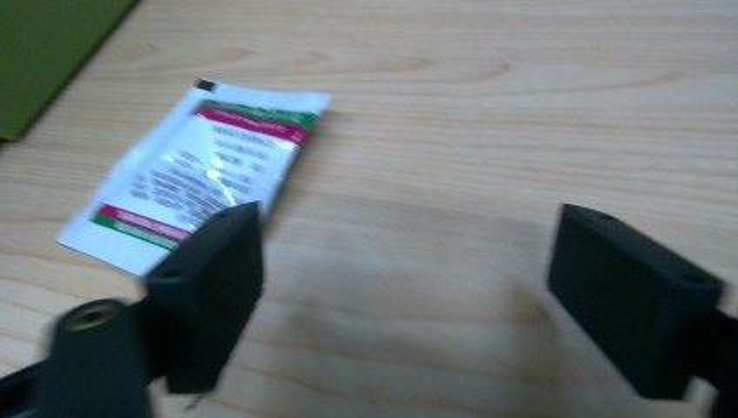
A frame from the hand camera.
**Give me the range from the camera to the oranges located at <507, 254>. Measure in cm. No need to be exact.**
No oranges in view

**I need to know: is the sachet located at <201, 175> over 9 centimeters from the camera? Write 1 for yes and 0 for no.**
1

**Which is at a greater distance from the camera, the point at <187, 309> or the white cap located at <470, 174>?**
Can't see any white cap

